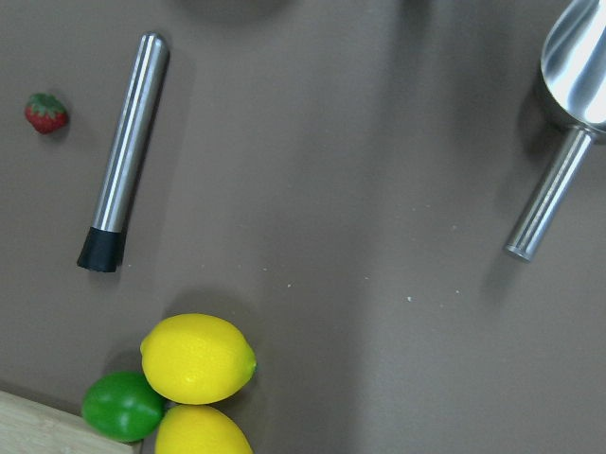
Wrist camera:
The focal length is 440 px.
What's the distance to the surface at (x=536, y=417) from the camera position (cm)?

32.8

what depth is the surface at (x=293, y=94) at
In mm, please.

362

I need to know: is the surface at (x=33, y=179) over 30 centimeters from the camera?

Yes.

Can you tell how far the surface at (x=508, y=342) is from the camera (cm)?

33.2

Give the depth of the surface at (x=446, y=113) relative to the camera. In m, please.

0.340

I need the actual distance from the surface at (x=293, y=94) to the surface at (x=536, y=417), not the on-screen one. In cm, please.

31.5

